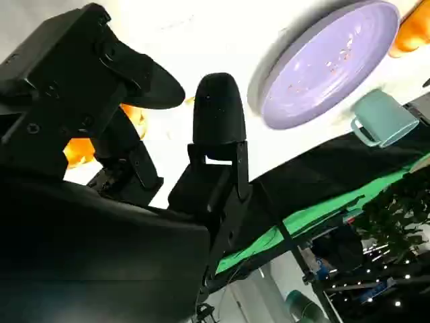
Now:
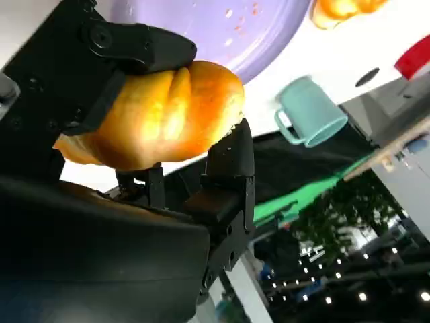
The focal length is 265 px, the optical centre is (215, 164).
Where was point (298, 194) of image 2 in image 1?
[365, 188]
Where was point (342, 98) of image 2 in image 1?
[410, 99]
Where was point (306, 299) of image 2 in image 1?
[370, 302]
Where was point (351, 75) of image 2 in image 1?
[419, 79]
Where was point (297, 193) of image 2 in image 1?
[364, 188]
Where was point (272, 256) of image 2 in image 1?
[333, 253]
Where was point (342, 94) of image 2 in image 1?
[409, 96]
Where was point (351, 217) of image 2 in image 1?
[420, 211]
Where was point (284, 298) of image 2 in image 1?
[346, 300]
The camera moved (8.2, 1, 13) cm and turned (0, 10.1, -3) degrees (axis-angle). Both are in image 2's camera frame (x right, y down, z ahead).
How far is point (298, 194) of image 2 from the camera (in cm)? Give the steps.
Same point in image 1: (365, 188)
Lens distortion: small
With the camera's turn undone = (365, 188) rotated by (0, -10.1, 3) degrees = (307, 192)
Disparity in x = 307 - 298 = 9 px, too small to triangulate
Estimated depth ~ 91.7 cm
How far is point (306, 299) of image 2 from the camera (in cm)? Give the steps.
Same point in image 1: (370, 302)
Lens distortion: small
With the camera's turn undone = (370, 302) rotated by (0, -10.1, 3) degrees = (306, 297)
Disparity in y = 297 - 299 = -2 px, too small to triangulate
Estimated depth ~ 403.5 cm
